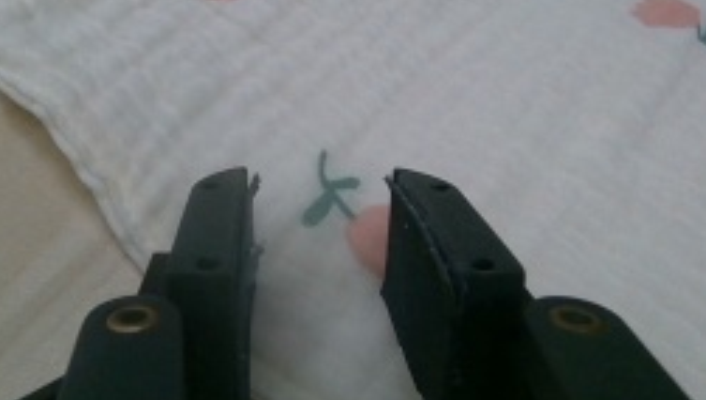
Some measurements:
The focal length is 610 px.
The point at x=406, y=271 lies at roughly 9.0 centimeters from the camera.
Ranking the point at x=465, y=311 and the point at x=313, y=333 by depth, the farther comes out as the point at x=313, y=333.
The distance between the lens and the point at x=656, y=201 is 14.0 centimeters.
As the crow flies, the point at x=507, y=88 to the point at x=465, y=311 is 8.6 centimeters.
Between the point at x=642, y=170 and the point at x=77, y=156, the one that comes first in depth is the point at x=77, y=156.
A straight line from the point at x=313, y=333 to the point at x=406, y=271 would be 2.8 centimeters long.
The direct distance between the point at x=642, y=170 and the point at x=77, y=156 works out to 12.1 centimeters.
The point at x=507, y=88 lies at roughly 14.8 centimeters from the camera.
